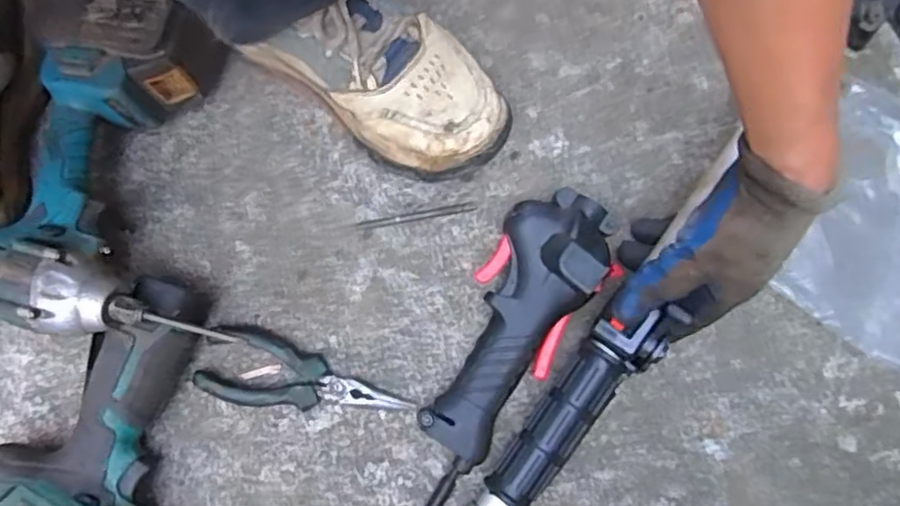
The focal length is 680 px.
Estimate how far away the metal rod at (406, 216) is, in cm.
53.9
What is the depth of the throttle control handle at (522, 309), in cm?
49.6
